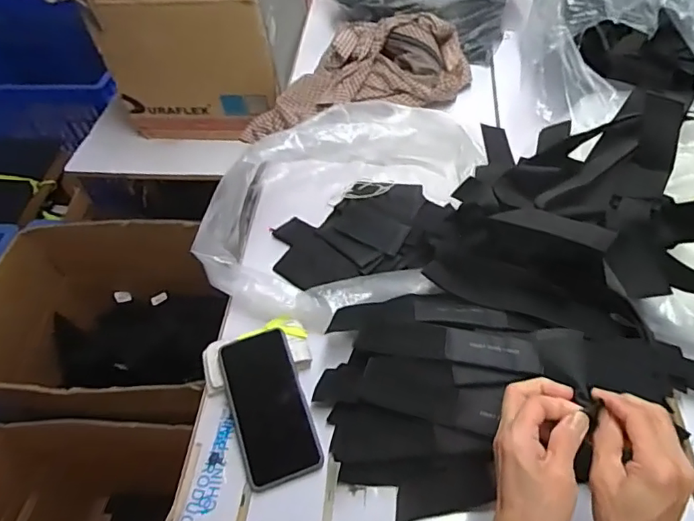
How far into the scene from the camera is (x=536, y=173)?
2.025 ft

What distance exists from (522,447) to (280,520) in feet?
0.901

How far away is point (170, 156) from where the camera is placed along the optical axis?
108.3cm

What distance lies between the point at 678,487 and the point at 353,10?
0.973 m

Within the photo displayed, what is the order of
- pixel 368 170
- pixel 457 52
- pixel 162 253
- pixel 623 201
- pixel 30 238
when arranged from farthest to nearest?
1. pixel 162 253
2. pixel 30 238
3. pixel 457 52
4. pixel 368 170
5. pixel 623 201

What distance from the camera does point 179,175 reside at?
3.634 feet

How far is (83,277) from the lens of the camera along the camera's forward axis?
1.248 metres

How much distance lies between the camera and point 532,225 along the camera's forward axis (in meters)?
0.580

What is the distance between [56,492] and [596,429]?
102.4 cm

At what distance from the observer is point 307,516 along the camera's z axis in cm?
52.6

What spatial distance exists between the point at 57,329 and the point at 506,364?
1057 mm

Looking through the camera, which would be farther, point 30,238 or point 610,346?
point 30,238

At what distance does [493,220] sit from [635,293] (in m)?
0.173

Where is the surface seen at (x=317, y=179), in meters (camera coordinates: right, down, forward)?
(-0.045, -0.126, 0.823)

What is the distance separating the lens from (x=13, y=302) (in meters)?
1.051

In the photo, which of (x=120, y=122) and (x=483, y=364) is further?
(x=120, y=122)

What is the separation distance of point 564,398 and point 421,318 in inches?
7.47

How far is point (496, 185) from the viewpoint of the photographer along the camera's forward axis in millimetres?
631

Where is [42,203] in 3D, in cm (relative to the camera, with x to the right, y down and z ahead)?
(-74.5, -13.9, 134.5)

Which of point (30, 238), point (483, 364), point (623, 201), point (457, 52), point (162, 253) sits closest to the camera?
point (483, 364)

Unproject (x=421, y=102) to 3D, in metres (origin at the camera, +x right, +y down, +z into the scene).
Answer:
(0.132, -0.279, 0.921)

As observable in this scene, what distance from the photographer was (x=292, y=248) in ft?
2.402

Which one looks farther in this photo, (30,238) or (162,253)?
(162,253)
